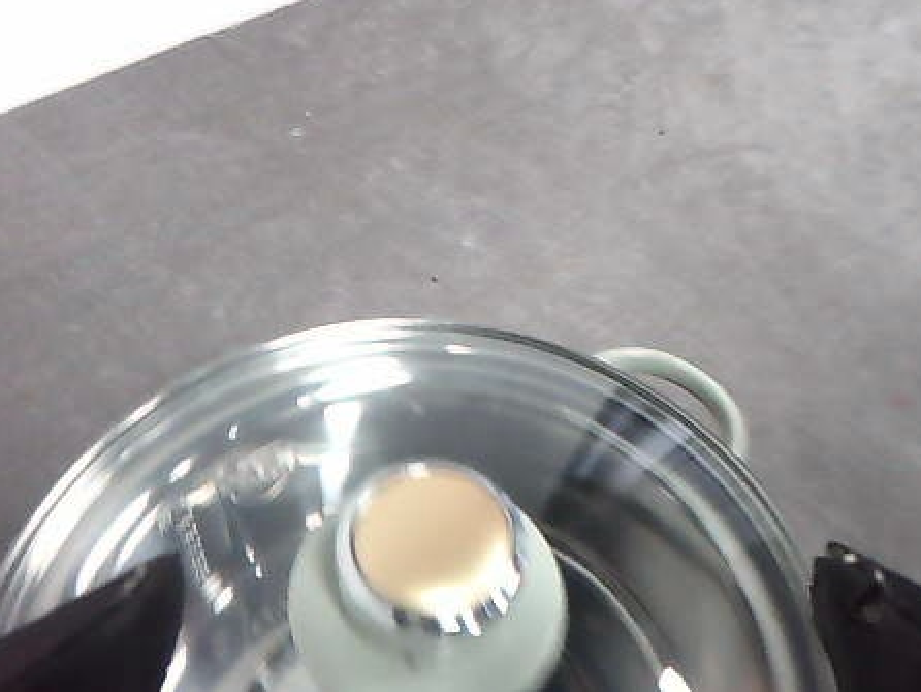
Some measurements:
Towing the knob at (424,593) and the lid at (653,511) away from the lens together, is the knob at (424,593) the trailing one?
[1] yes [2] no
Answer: 1
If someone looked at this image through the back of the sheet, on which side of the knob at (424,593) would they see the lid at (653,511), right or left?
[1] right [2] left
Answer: 2
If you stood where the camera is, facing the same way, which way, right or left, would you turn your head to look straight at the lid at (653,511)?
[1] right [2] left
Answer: 1
